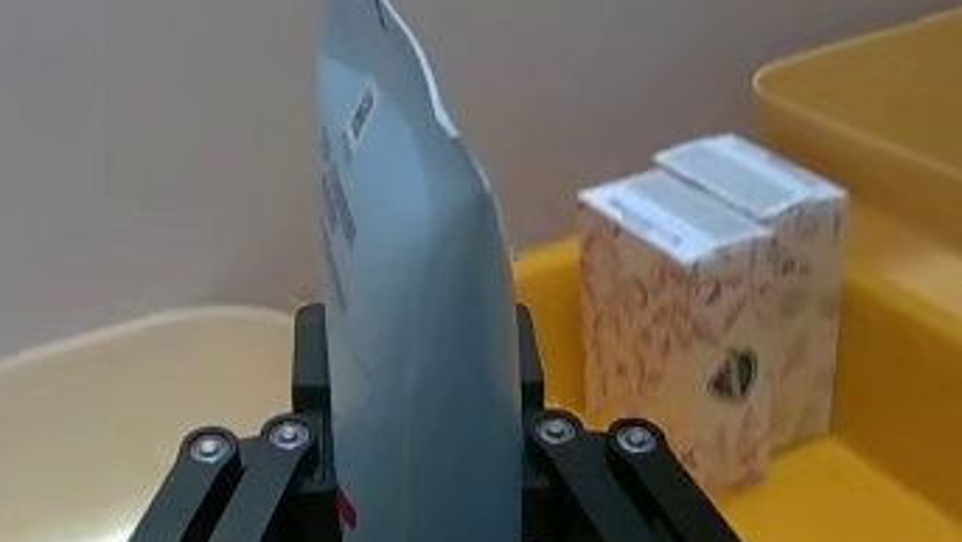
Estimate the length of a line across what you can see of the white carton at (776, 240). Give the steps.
Actual size ~ 9.3 cm
Edge pixels: (735, 137), (834, 381)
Apparent size = sqrt((834 - 735)**2 + (381 - 137)**2) = 263 px
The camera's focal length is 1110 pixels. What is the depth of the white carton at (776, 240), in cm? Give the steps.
Depth = focal length * actual size / apparent size = 1110 * 9.3 / 263 = 39.3 cm
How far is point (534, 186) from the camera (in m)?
0.43
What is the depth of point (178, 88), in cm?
36.9
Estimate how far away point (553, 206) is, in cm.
44.1
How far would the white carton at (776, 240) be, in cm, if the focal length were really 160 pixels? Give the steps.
Depth = focal length * actual size / apparent size = 160 * 9.3 / 263 = 5.7 cm
